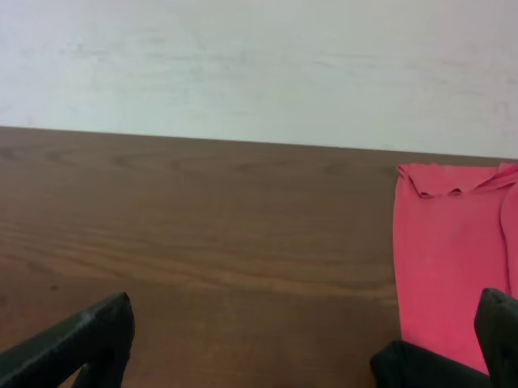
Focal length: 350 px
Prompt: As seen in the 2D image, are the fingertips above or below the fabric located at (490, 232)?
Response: The fingertips appear below the fabric located at (490, 232) in the 2D image.

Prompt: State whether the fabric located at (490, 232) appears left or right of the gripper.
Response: Right, no doubt.

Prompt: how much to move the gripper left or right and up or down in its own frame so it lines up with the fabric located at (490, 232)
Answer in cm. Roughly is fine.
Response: Shift 21 centimeters right and 14 centimeters down.

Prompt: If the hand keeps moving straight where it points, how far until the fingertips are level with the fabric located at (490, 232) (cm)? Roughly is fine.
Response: It's 27 centimeters.

